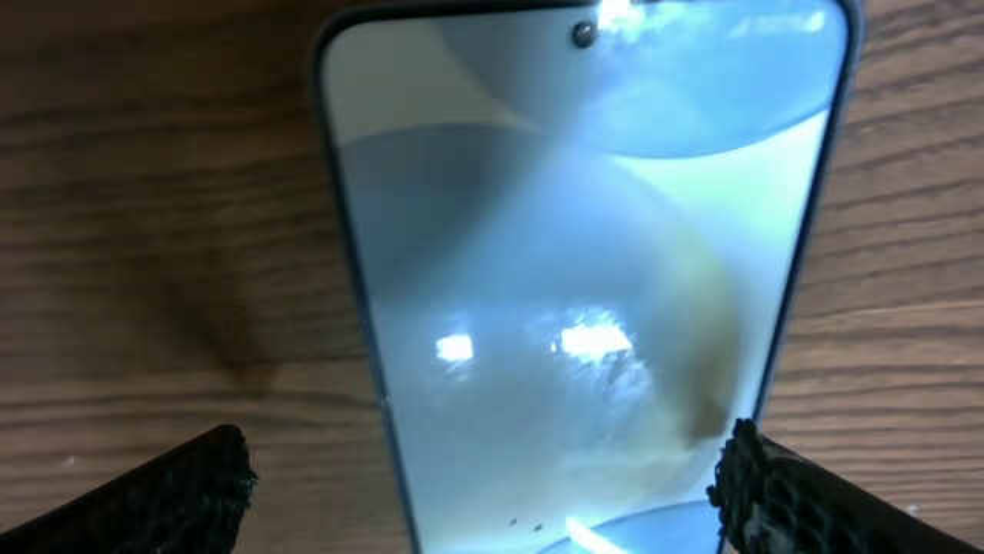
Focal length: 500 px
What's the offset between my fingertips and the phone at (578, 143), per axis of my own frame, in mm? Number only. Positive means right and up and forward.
(14, 57, 4)

